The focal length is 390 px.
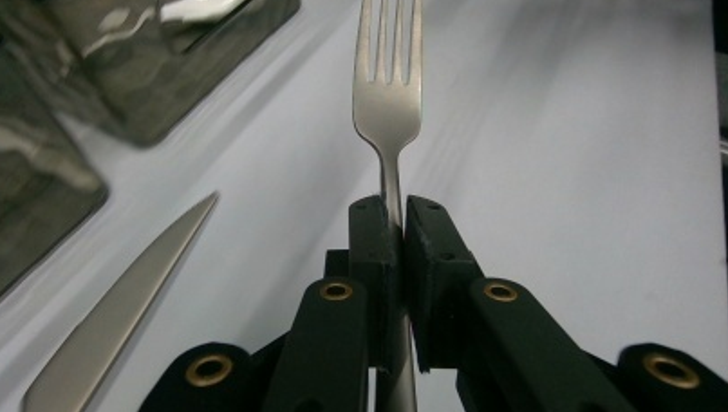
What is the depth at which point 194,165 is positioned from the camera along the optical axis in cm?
18.9

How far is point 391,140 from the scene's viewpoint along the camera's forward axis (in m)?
0.12

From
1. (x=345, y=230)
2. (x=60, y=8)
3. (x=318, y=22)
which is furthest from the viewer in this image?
(x=318, y=22)

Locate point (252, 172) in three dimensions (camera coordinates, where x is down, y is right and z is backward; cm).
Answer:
(-1.6, -5.4, -18.9)

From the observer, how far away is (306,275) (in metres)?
0.16

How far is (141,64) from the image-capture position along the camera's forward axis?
165 millimetres

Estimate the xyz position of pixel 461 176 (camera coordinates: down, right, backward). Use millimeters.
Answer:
(-15, 49, -197)

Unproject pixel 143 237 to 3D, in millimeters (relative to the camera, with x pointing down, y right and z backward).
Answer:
(14, -95, -167)

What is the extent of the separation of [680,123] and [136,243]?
297 millimetres

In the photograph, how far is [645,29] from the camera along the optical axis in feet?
0.92

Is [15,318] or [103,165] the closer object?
[15,318]

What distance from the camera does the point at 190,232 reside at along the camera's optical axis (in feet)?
0.55

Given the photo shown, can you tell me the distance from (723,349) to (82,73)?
0.28m

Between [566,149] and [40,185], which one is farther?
[566,149]

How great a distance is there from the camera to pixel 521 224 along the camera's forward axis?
0.18 m

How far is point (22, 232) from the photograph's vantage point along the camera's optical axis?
0.474 feet

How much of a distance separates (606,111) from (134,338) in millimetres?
266

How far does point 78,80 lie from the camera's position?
16.0cm

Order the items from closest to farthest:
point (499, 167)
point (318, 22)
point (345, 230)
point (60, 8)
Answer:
point (60, 8), point (345, 230), point (499, 167), point (318, 22)

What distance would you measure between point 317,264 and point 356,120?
0.07 m

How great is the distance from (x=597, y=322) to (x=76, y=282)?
0.698 feet

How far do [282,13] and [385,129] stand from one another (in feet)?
0.56

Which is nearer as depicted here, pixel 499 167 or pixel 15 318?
pixel 15 318
